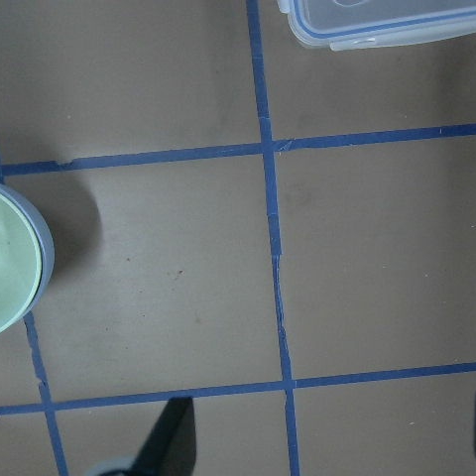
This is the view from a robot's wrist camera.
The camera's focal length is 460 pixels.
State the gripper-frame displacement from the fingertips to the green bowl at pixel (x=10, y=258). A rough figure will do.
Left: 28 cm / up: 1 cm / forward: 27 cm
